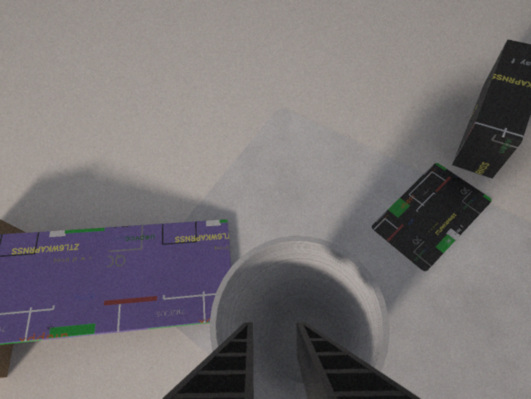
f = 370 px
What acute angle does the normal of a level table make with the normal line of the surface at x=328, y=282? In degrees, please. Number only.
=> 83
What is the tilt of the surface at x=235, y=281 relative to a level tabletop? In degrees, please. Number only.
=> 83
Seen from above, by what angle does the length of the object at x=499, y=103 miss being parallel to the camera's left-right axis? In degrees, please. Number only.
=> 61
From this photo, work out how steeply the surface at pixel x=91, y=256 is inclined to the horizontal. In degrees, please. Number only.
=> 13
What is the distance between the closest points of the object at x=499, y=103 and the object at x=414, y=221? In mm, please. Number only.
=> 6
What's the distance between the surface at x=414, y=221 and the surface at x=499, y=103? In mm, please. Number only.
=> 108
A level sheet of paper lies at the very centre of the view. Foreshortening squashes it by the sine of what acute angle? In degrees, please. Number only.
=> 62
